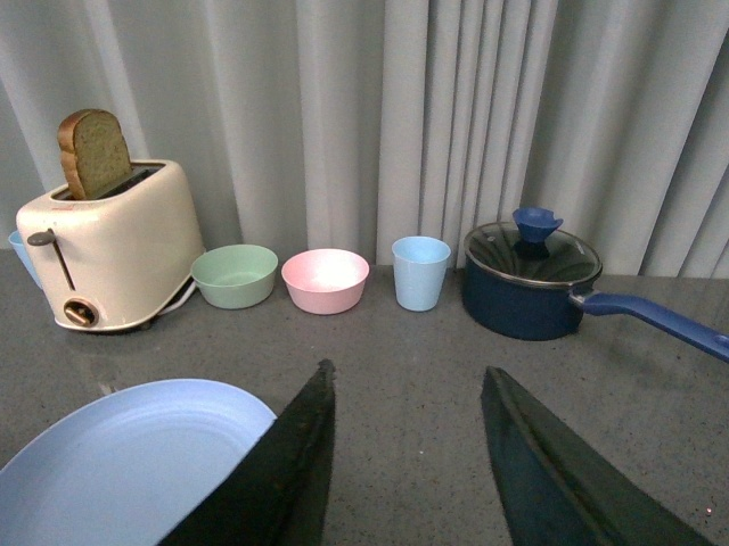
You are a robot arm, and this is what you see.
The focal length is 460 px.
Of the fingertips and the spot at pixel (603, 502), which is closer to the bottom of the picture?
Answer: the spot at pixel (603, 502)
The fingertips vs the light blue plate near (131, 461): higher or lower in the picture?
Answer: higher
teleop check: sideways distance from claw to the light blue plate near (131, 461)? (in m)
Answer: left 0.209 m
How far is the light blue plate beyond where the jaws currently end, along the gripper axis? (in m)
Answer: 0.179 m
